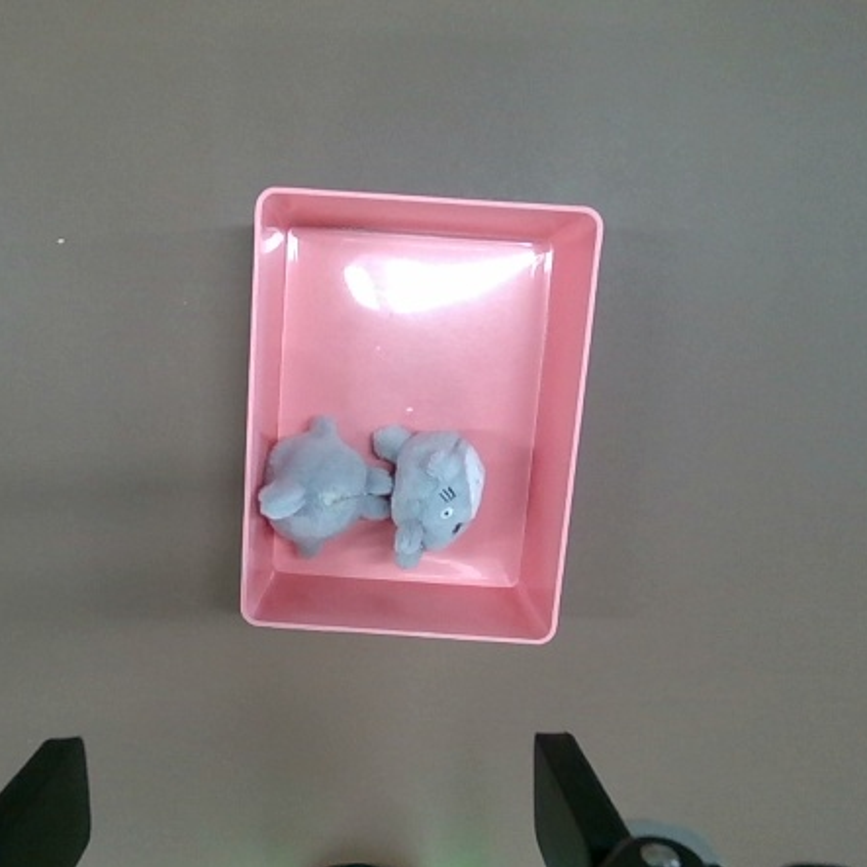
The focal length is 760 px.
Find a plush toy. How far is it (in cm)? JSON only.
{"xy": [441, 474], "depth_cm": 57.8}
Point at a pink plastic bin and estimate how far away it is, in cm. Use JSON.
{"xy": [423, 314], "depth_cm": 63.0}
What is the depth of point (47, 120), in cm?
60.7
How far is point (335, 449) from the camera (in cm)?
60.7
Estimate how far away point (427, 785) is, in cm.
71.3
